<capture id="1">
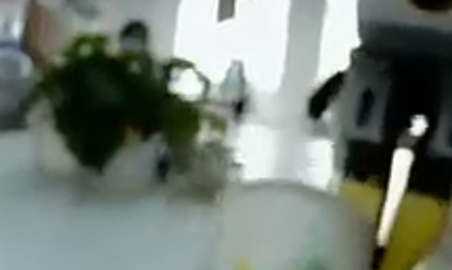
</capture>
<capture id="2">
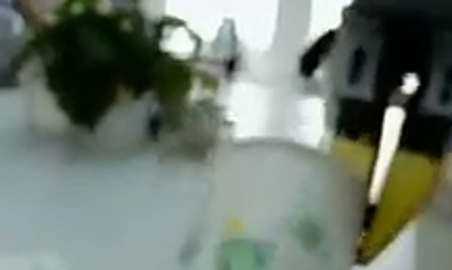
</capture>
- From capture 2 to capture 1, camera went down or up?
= up
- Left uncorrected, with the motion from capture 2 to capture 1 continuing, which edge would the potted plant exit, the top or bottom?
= bottom
